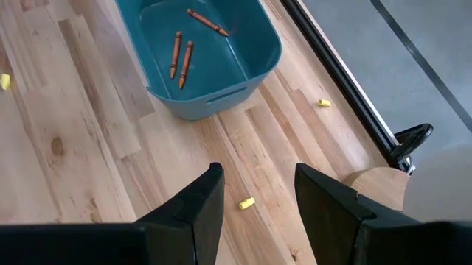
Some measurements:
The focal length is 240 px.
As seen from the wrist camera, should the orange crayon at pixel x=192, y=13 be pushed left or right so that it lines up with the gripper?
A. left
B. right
B
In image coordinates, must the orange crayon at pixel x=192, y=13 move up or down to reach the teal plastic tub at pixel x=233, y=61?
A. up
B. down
B
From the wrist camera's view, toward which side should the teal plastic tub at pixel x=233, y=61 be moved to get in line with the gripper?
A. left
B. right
B
